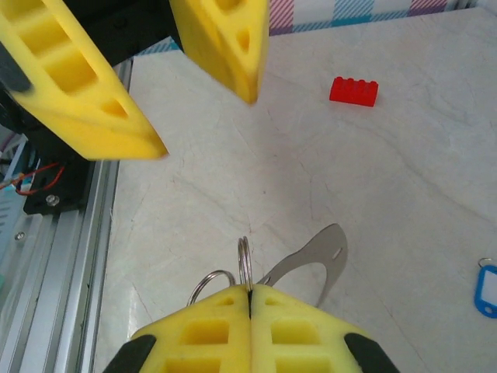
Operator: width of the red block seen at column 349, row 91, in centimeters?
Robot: roughly 3.4 centimeters
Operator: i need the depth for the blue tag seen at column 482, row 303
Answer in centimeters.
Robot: Close to 25.9 centimeters.
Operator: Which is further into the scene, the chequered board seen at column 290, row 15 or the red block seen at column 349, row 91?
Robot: The chequered board is further.
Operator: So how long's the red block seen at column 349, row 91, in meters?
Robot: around 0.063 meters
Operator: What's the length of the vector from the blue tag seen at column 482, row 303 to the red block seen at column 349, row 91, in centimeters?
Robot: 30.0 centimeters or so.
